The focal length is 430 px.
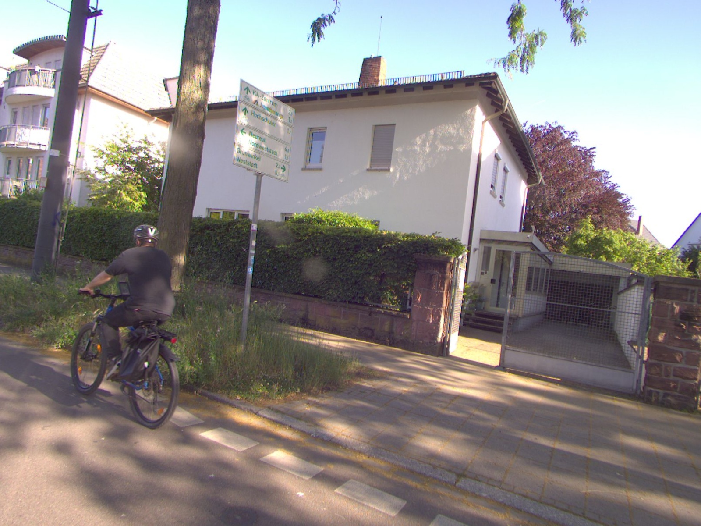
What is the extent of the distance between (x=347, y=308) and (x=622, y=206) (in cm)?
4336

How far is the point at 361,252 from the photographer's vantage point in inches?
340

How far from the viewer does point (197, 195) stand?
6.97 metres

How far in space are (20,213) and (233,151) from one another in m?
14.5

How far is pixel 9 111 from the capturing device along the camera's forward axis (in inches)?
1027

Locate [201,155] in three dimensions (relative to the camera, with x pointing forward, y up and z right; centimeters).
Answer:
(678, 159, -229)

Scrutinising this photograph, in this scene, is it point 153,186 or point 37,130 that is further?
point 37,130

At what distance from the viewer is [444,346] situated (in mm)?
8017

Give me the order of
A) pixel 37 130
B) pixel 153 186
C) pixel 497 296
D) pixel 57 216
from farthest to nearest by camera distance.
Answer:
pixel 37 130 > pixel 153 186 > pixel 497 296 > pixel 57 216

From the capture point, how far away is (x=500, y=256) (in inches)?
634

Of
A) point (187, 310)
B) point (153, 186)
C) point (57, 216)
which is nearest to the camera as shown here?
point (187, 310)

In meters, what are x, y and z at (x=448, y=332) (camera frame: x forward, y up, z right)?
(7.87, -1.23, 1.81)

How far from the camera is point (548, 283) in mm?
22235

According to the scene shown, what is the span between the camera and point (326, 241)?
30.0ft

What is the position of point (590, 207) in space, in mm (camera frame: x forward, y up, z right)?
(41087, 5125, 23201)

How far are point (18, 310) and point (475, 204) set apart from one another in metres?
11.5

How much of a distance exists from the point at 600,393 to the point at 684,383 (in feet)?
3.60

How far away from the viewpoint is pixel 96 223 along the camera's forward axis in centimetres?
1330

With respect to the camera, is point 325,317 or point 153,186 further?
point 153,186

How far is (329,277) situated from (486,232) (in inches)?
297

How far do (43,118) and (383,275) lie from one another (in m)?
24.4

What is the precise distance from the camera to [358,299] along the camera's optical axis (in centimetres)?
873

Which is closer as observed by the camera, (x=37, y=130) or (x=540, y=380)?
(x=540, y=380)
